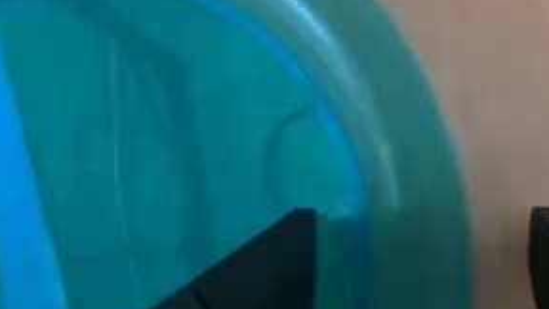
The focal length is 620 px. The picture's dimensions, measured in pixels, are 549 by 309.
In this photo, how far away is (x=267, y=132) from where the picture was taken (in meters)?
0.120

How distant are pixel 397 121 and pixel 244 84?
0.031 meters

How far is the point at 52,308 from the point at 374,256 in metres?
0.062

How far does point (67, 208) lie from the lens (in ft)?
0.418

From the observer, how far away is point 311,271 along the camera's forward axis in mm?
98

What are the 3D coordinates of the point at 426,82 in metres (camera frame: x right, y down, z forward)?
(0.029, -0.014, 0.115)

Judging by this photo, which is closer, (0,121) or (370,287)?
(370,287)

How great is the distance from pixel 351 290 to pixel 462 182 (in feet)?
0.093

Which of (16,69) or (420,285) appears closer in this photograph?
(420,285)

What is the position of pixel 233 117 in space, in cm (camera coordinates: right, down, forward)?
(-0.8, -0.7, 12.2)

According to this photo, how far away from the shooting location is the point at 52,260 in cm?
12.7

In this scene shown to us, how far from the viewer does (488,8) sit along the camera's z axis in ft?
0.377

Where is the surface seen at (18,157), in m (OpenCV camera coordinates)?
(-0.050, 0.000, 0.131)

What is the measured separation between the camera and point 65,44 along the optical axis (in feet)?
0.434

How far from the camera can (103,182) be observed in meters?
0.127

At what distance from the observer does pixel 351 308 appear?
11.2cm

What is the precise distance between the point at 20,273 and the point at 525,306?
0.095 meters

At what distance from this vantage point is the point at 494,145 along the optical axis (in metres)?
0.111

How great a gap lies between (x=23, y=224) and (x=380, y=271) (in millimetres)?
70

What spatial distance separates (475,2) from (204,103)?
2.23 inches
